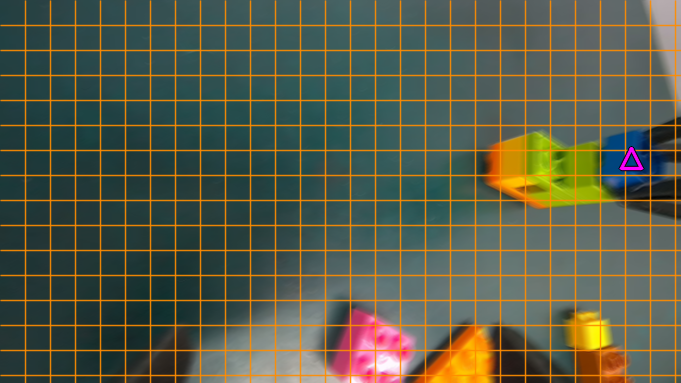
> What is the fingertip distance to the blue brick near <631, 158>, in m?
approx. 0.198 m
